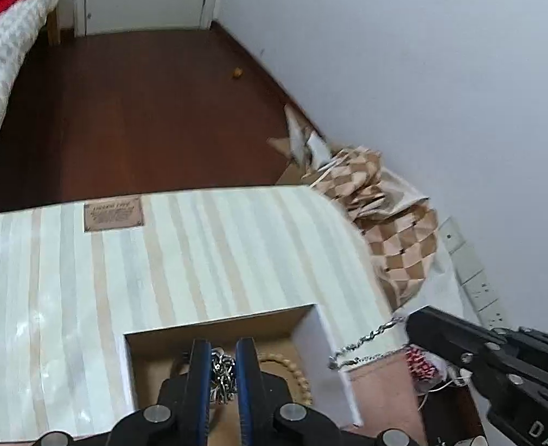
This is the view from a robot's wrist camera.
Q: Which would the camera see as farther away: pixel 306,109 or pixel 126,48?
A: pixel 126,48
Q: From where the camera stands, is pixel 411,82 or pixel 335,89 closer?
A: pixel 411,82
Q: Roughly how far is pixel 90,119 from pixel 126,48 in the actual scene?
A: around 0.79 m
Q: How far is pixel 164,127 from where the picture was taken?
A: around 1.22 m
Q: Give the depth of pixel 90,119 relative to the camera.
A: around 1.15 m
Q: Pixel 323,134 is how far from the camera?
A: around 1.34 m
